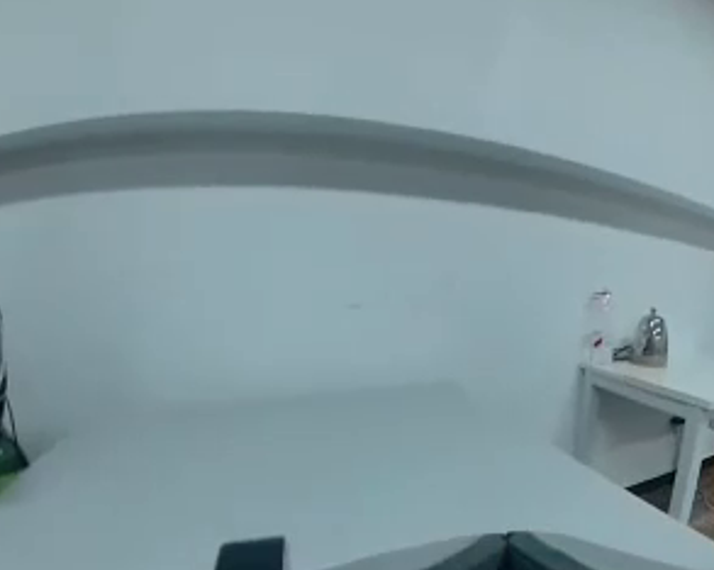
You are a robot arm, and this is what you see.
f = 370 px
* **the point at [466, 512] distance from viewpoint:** 16in
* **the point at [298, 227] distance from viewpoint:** 44in
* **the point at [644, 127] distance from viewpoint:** 42in
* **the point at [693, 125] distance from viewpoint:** 43in
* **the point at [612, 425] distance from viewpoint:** 47in
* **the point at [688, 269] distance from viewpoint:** 49in
